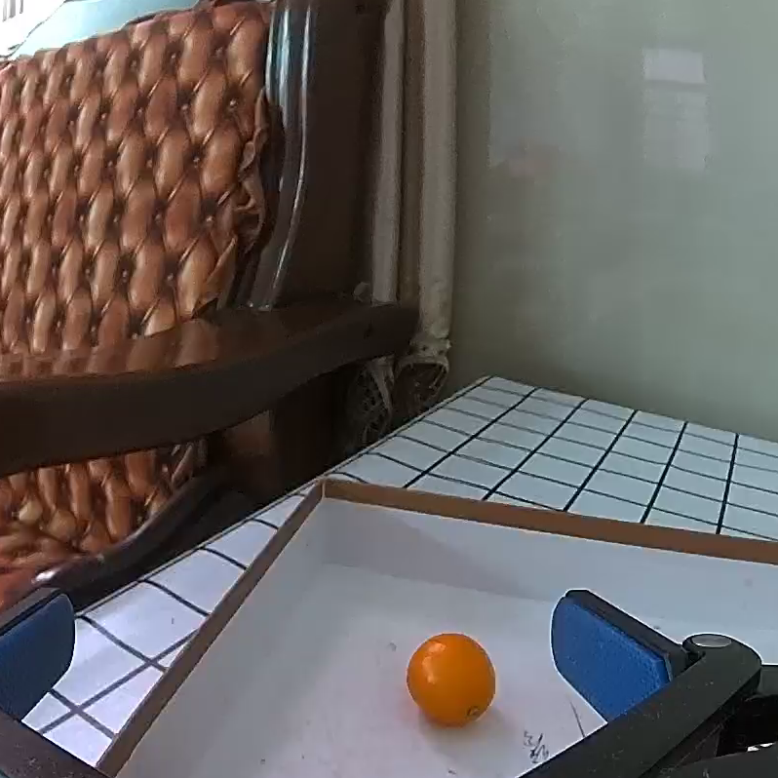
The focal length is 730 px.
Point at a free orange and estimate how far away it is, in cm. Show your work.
Pixel: (448, 668)
Edges: (421, 709), (482, 648)
Size in the image = √((482 - 421)² + (709 - 648)²) = 86 px
Physical size ≈ 3.0 cm
Distance = focal length × physical size / size in the image = 730 × 3.0 / 86 = 25.5 cm
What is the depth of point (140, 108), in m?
0.628
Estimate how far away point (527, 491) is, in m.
0.441
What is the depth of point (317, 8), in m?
0.533
